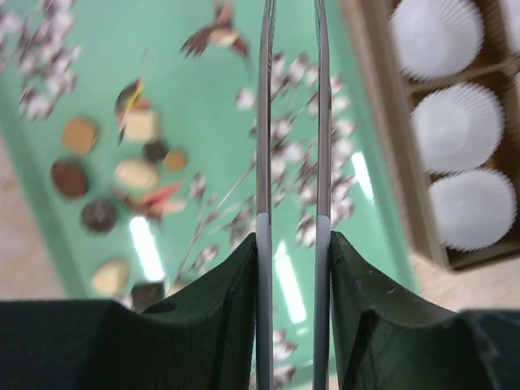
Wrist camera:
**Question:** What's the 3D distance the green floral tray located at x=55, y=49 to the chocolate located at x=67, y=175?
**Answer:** ~11.2 cm.

